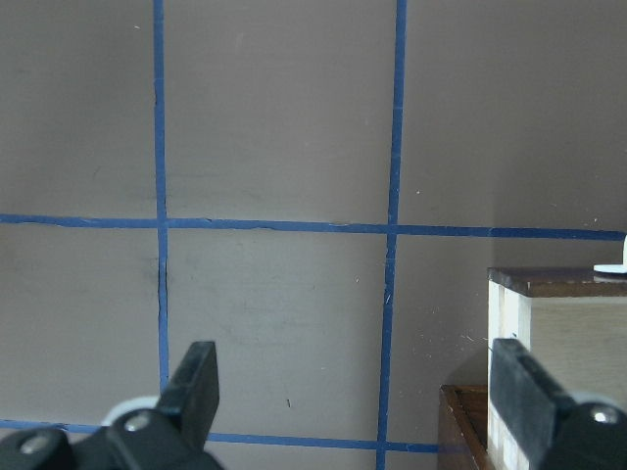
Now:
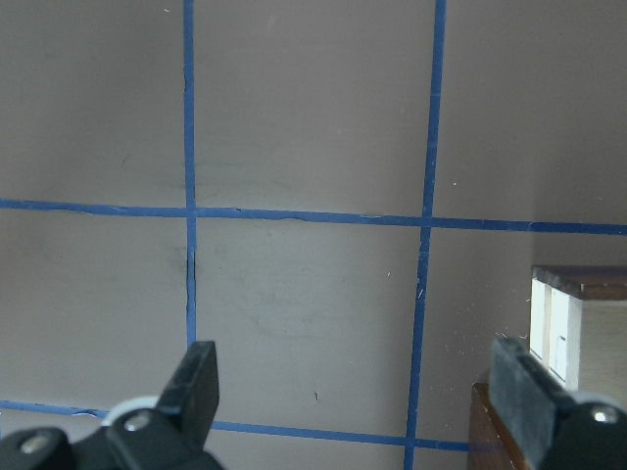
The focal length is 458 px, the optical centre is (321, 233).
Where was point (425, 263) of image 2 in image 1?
[392, 269]
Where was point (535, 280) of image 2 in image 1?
[491, 281]
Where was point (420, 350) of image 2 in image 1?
[389, 354]
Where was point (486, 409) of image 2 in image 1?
[452, 410]
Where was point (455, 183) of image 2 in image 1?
[418, 192]
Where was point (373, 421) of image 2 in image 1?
[345, 426]
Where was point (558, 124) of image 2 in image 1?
[514, 135]
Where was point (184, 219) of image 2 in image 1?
[155, 230]
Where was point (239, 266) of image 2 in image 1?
[210, 276]
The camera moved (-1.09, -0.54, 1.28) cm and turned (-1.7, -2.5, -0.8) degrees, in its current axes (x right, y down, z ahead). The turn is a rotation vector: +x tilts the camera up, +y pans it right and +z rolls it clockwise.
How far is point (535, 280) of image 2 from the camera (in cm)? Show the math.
In image 1: (491, 281)
Lens distortion: small
Corrected for the turn = (491, 281) rotated by (1.7, 2.5, 0.8) degrees = (513, 271)
Parallax in x = 513 - 535 = -22 px
Pixels from centre = 513 - 321 = 192 px
Depth = (focal length * move right - pixels from centre * move ahead) / parallax = (458 * (-1.09) - 192 * 1.28) / (-22) = (-499.22 - 245.76) / (-22) = -744.98 / (-22) = 33.9 cm
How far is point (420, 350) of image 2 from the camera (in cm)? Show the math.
In image 1: (389, 354)
Lens distortion: small
Corrected for the turn = (389, 354) rotated by (1.7, 2.5, 0.8) degrees = (407, 341)
Parallax in x = 407 - 420 = -13 px
Pixels from centre = 407 - 321 = 86 px
Depth = (focal length * move right - pixels from centre * move ahead) / parallax = (458 * (-1.09) - 86 * 1.28) / (-13) = (-499.22 - 110.08) / (-13) = -609.3 / (-13) = 46.9 cm
